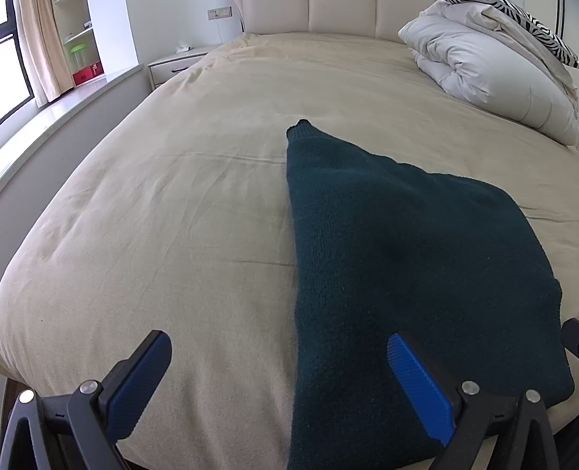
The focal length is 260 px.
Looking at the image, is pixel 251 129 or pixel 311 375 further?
pixel 251 129

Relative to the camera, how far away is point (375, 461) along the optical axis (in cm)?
8.8

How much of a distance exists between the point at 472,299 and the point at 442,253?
0.041 metres

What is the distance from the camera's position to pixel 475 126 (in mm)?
421

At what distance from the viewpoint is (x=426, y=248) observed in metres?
0.167

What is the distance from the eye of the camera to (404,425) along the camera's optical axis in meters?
0.097

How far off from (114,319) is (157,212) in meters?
0.113

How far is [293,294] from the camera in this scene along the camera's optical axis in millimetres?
175

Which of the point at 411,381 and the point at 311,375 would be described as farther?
the point at 311,375

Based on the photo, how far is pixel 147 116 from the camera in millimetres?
404

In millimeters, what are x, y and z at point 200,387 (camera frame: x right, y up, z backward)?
(-52, -89, -128)

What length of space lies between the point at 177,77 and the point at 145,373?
0.778 m

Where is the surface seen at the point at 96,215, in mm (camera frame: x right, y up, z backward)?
(-209, 25, -228)

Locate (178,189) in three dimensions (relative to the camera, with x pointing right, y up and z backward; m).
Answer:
(-0.113, 0.048, -0.249)

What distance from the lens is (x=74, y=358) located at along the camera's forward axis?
0.413 feet

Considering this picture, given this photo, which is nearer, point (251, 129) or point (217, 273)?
point (217, 273)

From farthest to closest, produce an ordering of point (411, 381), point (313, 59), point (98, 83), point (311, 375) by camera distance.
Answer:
point (98, 83) > point (313, 59) > point (311, 375) > point (411, 381)

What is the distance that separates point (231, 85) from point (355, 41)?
3.680 feet

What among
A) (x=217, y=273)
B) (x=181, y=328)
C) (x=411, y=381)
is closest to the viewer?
(x=411, y=381)

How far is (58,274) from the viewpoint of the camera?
17.5 centimetres

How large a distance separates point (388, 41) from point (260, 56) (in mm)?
1084

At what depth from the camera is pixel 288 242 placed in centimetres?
20.7

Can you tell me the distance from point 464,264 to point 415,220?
0.050 m
